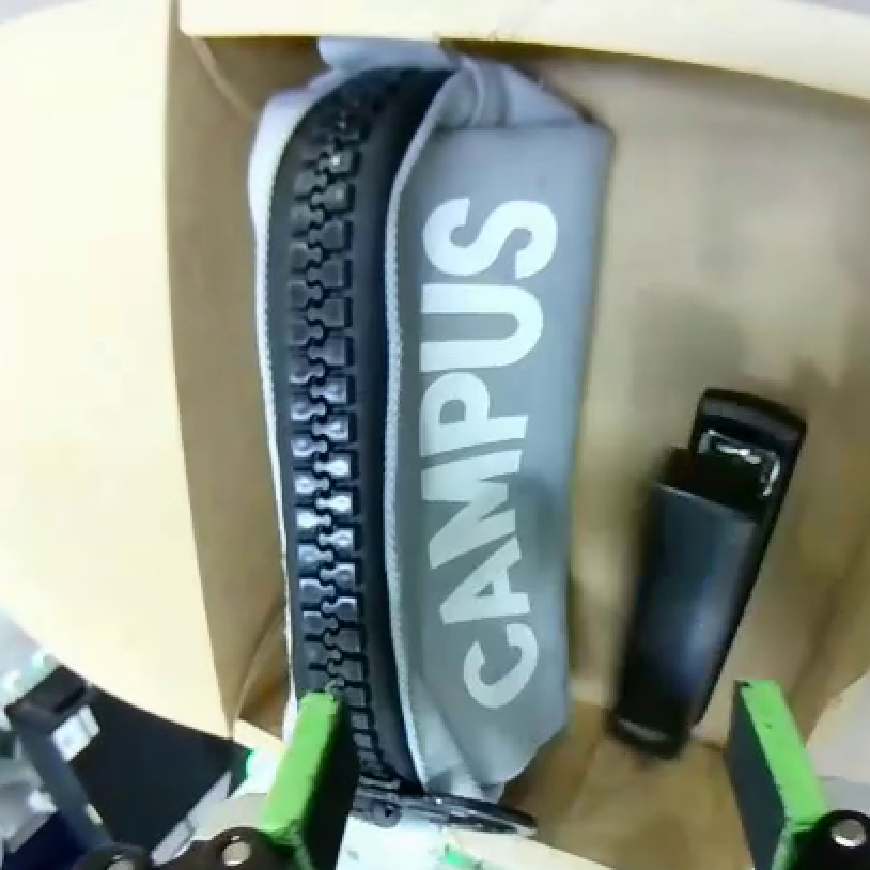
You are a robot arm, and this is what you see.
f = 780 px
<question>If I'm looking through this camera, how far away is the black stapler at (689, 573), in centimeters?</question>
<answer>approximately 21.0 centimeters</answer>
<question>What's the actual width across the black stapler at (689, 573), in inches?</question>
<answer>approximately 1.3 inches</answer>
